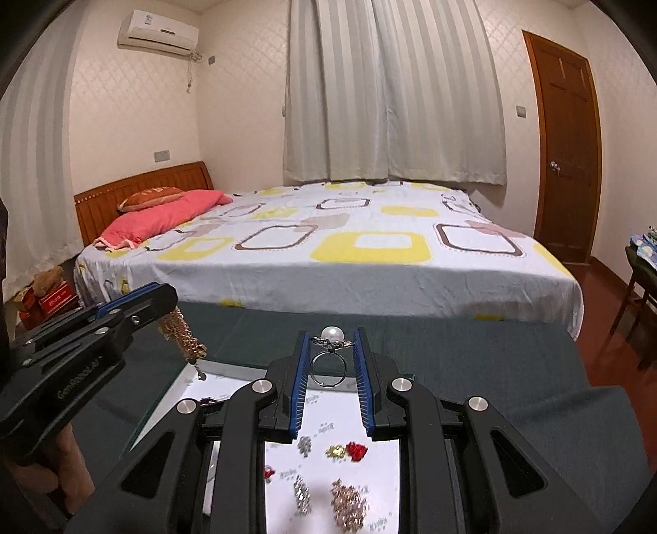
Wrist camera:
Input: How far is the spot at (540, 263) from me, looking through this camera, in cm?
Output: The spot at (540, 263) is at a depth of 42.0 cm.
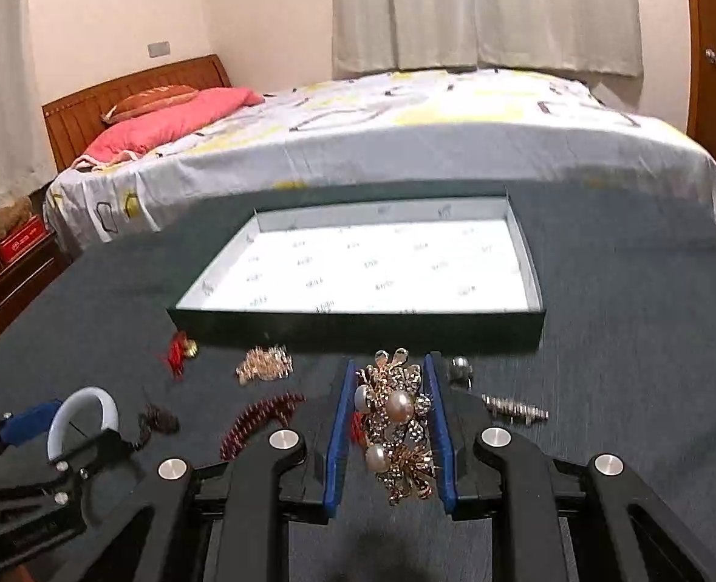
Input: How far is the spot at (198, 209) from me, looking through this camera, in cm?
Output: The spot at (198, 209) is at a depth of 66.9 cm.
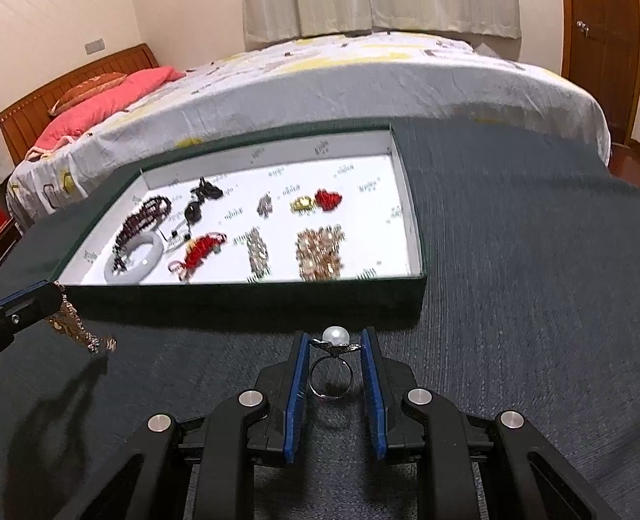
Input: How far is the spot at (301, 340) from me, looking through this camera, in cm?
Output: The spot at (301, 340) is at a depth of 11.0 cm.
